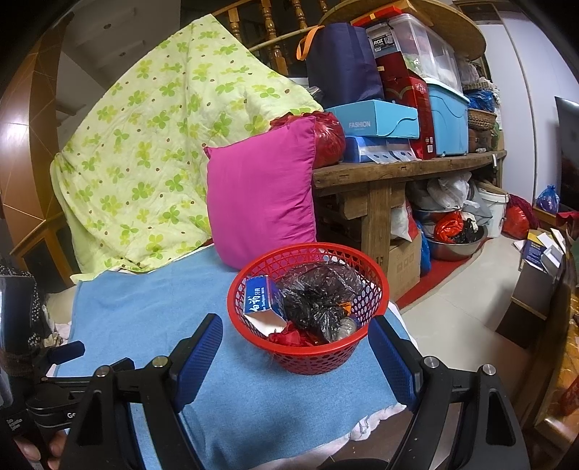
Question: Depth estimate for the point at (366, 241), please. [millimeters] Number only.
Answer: 672

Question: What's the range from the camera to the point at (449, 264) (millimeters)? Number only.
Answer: 1086

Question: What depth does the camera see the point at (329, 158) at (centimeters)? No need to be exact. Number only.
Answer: 53

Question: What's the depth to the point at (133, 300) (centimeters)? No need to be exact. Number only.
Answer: 60

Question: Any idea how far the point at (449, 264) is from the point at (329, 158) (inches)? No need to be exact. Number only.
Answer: 41

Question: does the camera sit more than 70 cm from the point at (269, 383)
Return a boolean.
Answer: False

